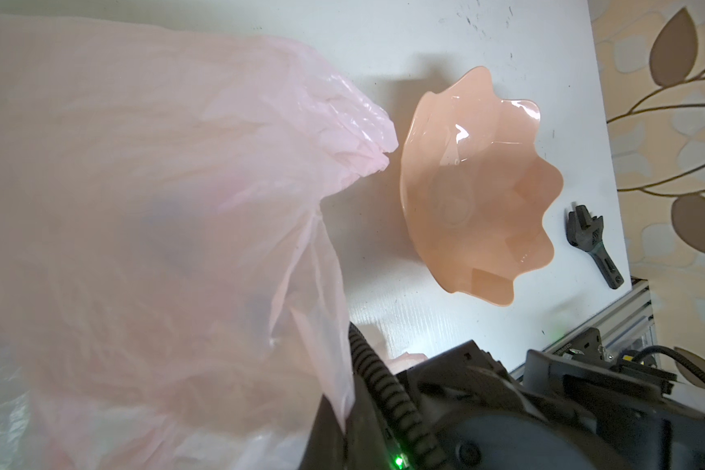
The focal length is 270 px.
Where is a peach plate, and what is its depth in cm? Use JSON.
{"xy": [479, 188], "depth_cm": 38.3}
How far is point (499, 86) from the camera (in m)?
0.409
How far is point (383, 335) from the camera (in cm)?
32.5
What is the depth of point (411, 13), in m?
0.351
